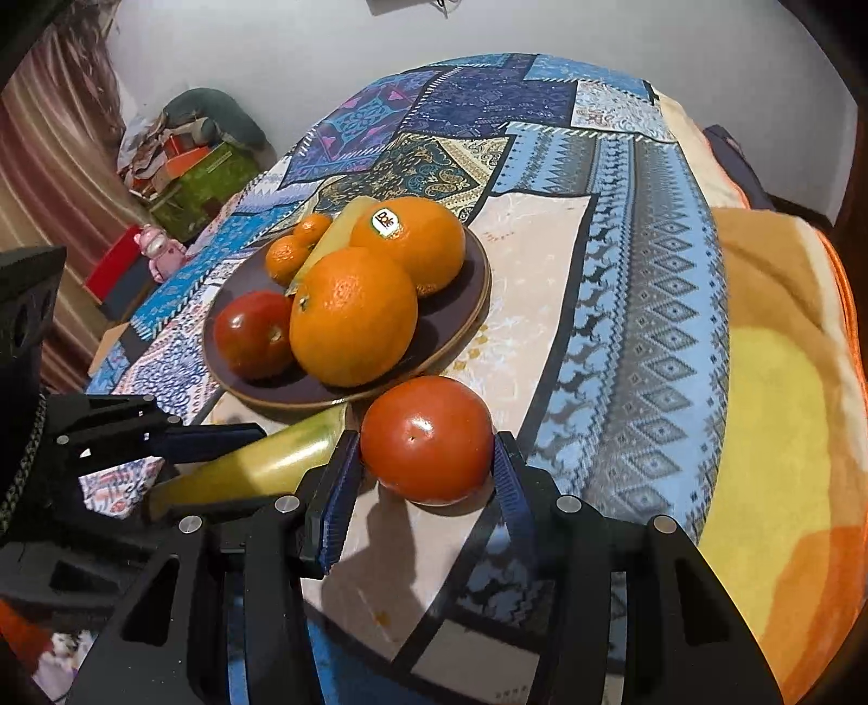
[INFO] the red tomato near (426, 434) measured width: 4 centimetres.
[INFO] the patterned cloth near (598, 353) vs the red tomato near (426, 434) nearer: The red tomato.
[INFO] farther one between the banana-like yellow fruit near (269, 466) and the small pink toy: The small pink toy.
